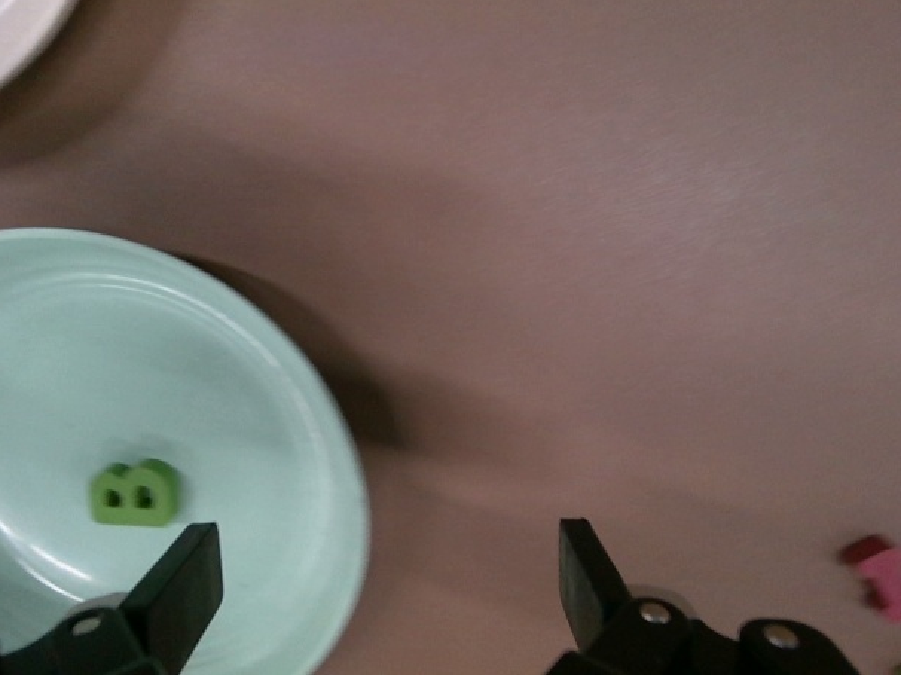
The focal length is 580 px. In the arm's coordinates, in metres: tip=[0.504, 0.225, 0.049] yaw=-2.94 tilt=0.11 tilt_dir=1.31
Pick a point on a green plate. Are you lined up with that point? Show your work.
Green plate: pixel (130, 335)
Where the gripper would land: (405, 444)
Gap right in the picture: about -0.099 m
Gap up in the picture: about 0.046 m
Picture right, in the arm's axes = (cos(yaw), sin(yaw)) = (cos(-2.94), sin(-2.94)) = (-0.980, -0.200)
Picture up, in the arm's axes = (-sin(yaw), cos(yaw)) = (0.200, -0.980)
Move = gap right * picture right + gap up * picture up = -0.099 * (-0.980, -0.200) + 0.046 * (0.200, -0.980) = (0.106, -0.025) m
New position = tip + move = (0.504, 0.225) + (0.106, -0.025) = (0.610, 0.200) m
Length of the move = sqrt(0.106^2 + (-0.025)^2) = 0.109 m
Lined up (within 0.02 m)? 0.109 >= 0.02, so no
